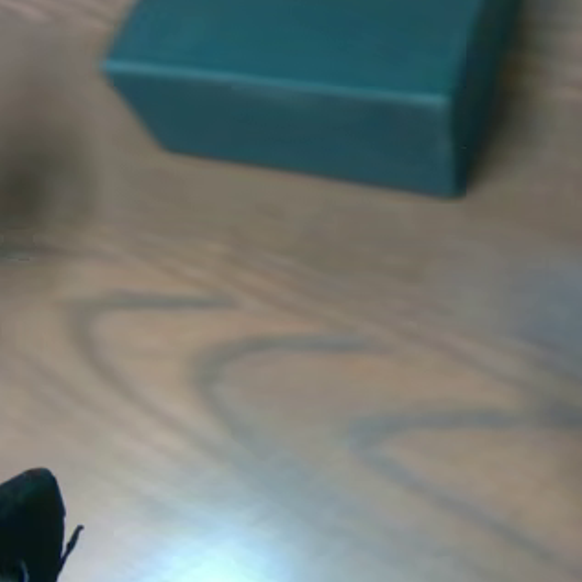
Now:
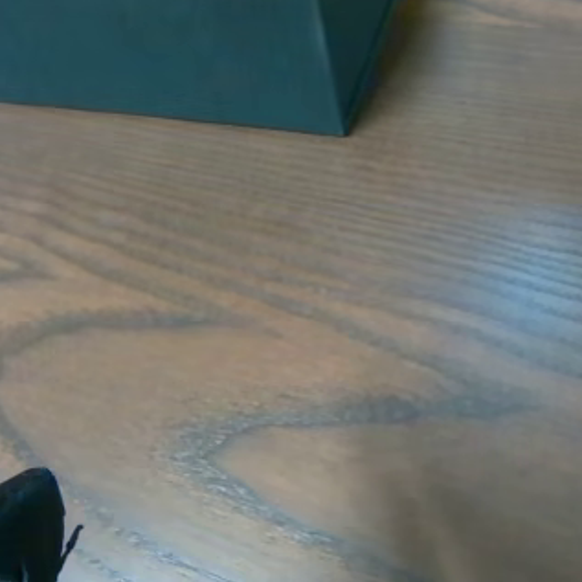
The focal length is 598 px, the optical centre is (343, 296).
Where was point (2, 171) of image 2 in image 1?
[192, 217]
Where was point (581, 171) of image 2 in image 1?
out of view
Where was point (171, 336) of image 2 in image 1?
[333, 356]
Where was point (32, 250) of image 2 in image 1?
[224, 284]
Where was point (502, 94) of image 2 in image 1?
[580, 166]
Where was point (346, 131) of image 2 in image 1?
[457, 195]
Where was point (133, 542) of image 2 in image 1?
[320, 496]
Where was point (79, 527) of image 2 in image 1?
[283, 485]
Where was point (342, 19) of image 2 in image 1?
[460, 124]
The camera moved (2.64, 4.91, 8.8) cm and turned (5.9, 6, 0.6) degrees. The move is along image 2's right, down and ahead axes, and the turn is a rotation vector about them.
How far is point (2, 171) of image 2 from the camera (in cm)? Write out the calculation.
In image 1: (192, 217)
Lens distortion: small
With the camera's turn undone = (192, 217) rotated by (-5.9, -6, -0.6) degrees = (124, 279)
Parallax in x = 124 − 2 = 122 px
Pixels from centre = 124 − 343 = -219 px
Depth = (focal length × move right − pixels from centre × move ahead) / parallax = (598 × 2.64 − (-219) × 8.8) / 122 = (1578.72 − (-1927.2)) / 122 = 3505.92 / 122 = 28.7 cm
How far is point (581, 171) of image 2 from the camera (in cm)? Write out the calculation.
In image 1: out of view, so can't triangulate
Depth by eye ≈ 23.0 cm
